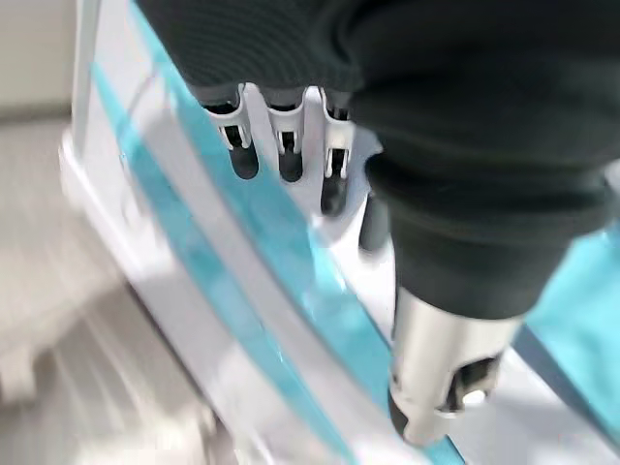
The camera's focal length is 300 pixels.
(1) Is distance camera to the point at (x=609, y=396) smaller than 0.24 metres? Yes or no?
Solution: yes
